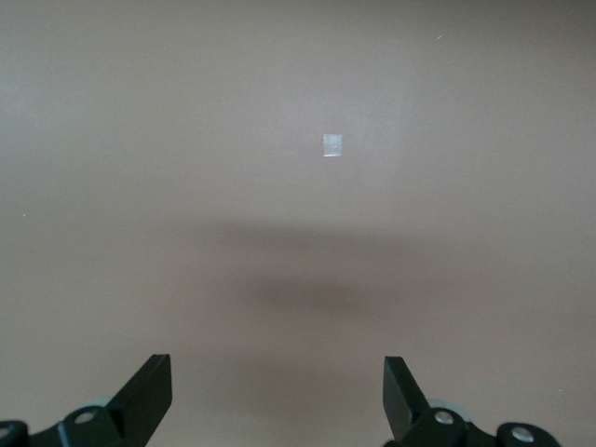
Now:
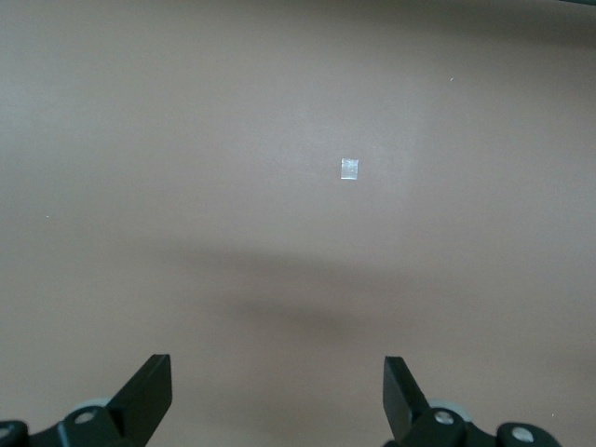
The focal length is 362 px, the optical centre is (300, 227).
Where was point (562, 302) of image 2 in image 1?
[569, 274]
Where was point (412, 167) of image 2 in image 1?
[399, 138]
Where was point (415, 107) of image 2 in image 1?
[400, 72]
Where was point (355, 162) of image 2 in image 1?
[338, 137]
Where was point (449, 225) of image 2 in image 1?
[443, 199]
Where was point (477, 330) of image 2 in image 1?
[477, 307]
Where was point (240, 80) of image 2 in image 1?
[209, 56]
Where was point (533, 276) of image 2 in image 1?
[536, 248]
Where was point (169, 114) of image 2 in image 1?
[138, 98]
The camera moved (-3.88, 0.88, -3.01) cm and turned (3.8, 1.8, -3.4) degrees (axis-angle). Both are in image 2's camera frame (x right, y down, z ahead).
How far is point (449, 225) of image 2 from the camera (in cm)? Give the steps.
In image 1: (443, 199)
Lens distortion: small
With the camera's turn undone = (443, 199) rotated by (-3.8, -1.8, 3.4) degrees = (430, 231)
Parallax in x = 430 - 449 = -19 px
Pixels from centre = 430 - 300 = 130 px
Depth = (focal length * move right - pixels from centre * move ahead) / parallax = (362 * (-3.88) - 130 * (-3.01)) / (-19) = (-1404.56 - (-391.3)) / (-19) = -1013.26 / (-19) = 53.3 cm
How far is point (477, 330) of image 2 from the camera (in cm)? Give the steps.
In image 1: (477, 307)
Lens distortion: small
With the camera's turn undone = (477, 307) rotated by (-3.8, -1.8, 3.4) degrees = (460, 341)
Parallax in x = 460 - 477 = -17 px
Pixels from centre = 460 - 300 = 160 px
Depth = (focal length * move right - pixels from centre * move ahead) / parallax = (362 * (-3.88) - 160 * (-3.01)) / (-17) = (-1404.56 - (-481.6)) / (-17) = -922.96 / (-17) = 54.3 cm
